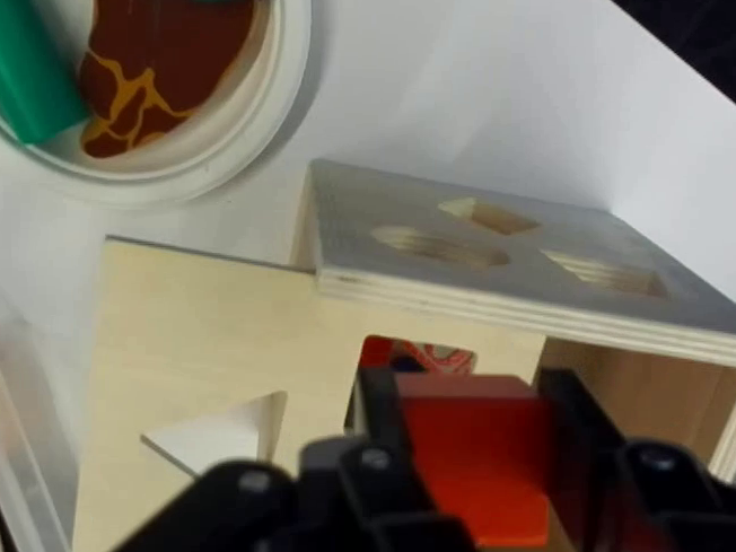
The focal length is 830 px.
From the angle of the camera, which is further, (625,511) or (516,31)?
(516,31)

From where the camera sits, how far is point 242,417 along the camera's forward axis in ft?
0.85

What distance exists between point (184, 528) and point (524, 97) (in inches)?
11.51

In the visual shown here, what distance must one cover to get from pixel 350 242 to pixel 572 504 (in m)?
0.12

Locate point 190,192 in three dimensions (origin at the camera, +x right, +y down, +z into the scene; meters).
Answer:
(-0.075, -0.035, 0.346)

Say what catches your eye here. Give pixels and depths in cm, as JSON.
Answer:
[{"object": "shape sorter", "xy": [194, 316], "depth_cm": 23.9}, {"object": "white dish", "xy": [292, 44], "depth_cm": 33.0}, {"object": "orange block", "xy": [481, 473], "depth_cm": 15.6}]

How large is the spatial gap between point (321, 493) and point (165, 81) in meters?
0.24

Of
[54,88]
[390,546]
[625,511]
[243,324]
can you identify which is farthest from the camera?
[54,88]

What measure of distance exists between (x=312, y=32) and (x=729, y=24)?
98.8cm

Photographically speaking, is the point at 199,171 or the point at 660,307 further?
the point at 199,171

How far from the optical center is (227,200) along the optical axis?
363mm

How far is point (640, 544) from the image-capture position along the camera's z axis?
4.36 inches

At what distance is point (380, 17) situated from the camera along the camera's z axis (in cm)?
34.5

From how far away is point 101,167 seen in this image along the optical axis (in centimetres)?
34.2

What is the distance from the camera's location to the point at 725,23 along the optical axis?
116.1cm

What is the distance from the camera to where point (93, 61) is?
324 mm

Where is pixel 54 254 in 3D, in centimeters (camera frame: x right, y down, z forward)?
(-14.0, -1.0, 36.3)

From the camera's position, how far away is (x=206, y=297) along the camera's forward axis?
0.24 m
